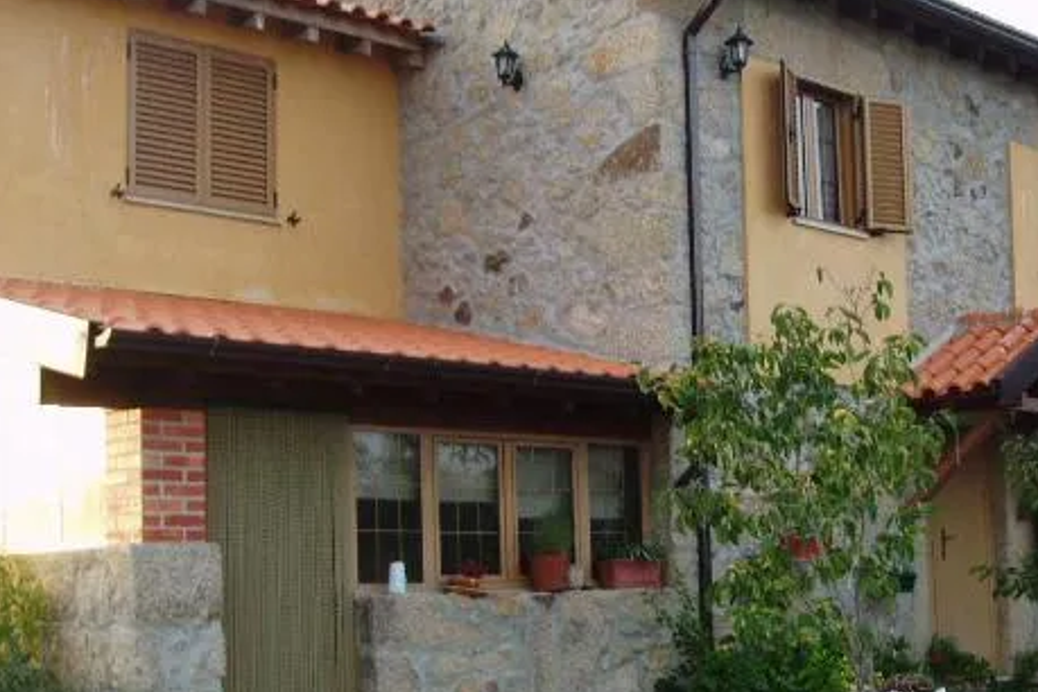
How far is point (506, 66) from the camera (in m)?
12.15
